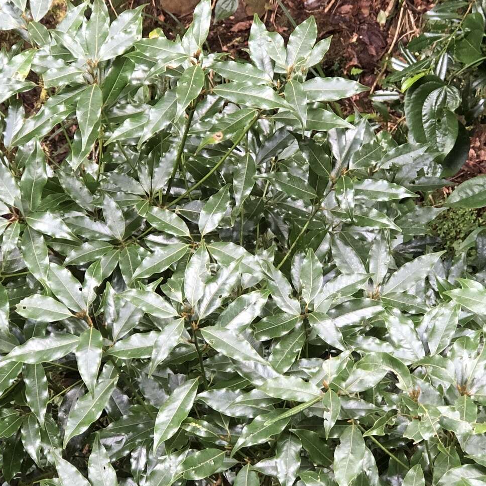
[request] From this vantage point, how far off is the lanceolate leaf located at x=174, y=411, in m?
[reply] 1.529 m
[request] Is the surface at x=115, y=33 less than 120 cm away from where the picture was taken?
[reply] no
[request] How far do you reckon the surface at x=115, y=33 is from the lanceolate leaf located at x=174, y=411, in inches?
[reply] 26.3 in
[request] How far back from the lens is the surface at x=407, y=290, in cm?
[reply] 174.2 cm
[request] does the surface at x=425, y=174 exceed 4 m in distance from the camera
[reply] no
